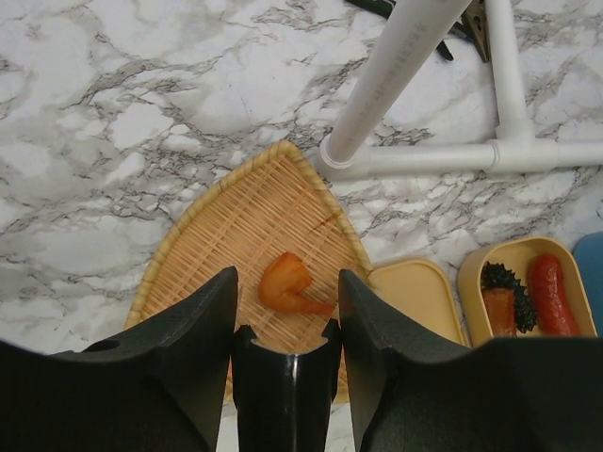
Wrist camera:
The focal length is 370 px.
Question: Who is nearer to the camera, pixel column 244, row 413 or pixel column 276, row 172?
(A) pixel column 244, row 413
(B) pixel column 276, row 172
Answer: (A) pixel column 244, row 413

Question: From the camera's point of view, is pixel column 171, row 275 more than 400 mm away?
(A) No
(B) Yes
Answer: (A) No

Question: Find how much deeper pixel column 310, row 311 is than pixel column 419, row 349 in this image.
(A) 126 mm
(B) 61 mm
(C) 258 mm
Answer: (C) 258 mm

Question: Measure the straight-line distance from pixel column 171, row 275 to pixel column 310, row 311.
(A) 263 mm
(B) 126 mm
(C) 549 mm
(D) 60 mm
Answer: (B) 126 mm

Question: What distance separates pixel column 276, row 172 from pixel column 419, row 349?
(A) 517 mm
(B) 143 mm
(C) 272 mm
Answer: (C) 272 mm

Question: From the camera's point of view, is pixel column 167, row 384 more than 150 mm away?
(A) No
(B) Yes
Answer: (A) No

Question: depth of pixel column 40, row 122
(A) 340 mm
(B) 481 mm
Answer: (A) 340 mm

